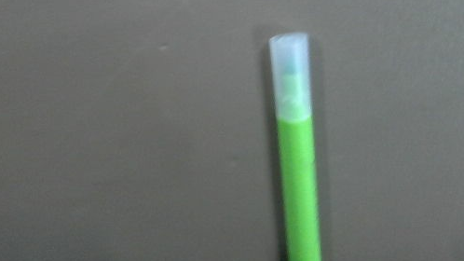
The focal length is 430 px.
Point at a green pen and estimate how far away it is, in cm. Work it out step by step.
Position in the image: (289, 48)
Opposite edges: (280, 164), (314, 162)
Apparent size = sqrt((314 - 280)^2 + (164 - 162)^2) = 34 px
Real size: about 1.5 cm
Distance from the camera = focal length * real size / apparent size = 430 * 1.5 / 34 = 19.0 cm
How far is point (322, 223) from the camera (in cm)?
22.0
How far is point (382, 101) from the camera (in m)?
0.200
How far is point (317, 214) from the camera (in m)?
0.218
